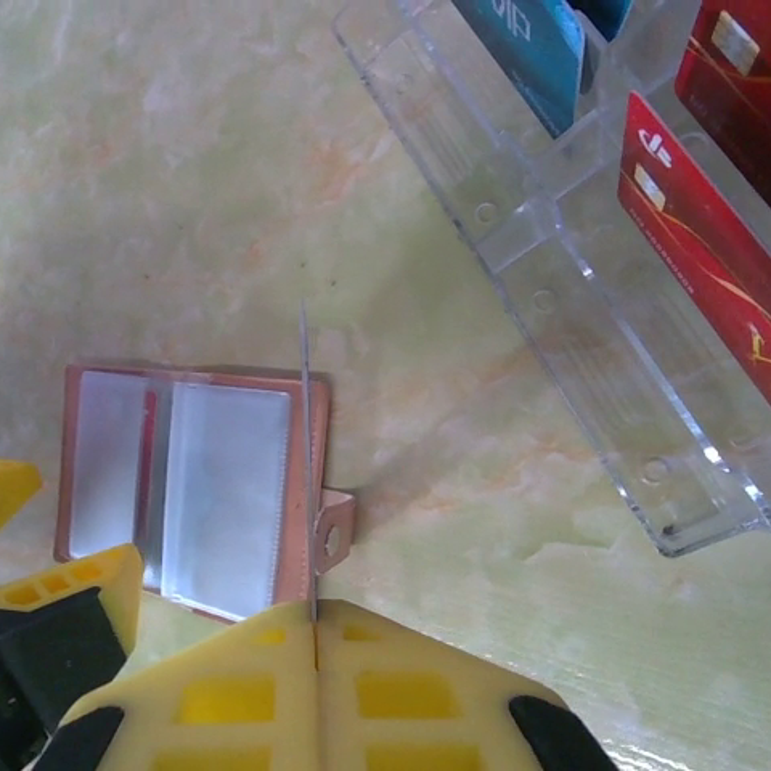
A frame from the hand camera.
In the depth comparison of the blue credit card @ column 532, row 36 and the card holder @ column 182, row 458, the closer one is the blue credit card.
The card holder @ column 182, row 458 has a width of 10.3 cm.
